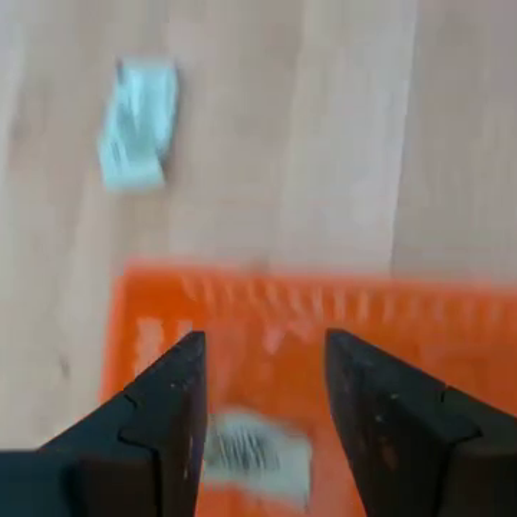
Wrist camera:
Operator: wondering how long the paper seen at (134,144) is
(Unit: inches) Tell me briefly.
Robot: End to end, the paper seen at (134,144) spans about 2.5 in.
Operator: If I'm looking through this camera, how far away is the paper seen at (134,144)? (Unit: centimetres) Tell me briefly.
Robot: From the lens, the paper seen at (134,144) is about 21.2 cm away.
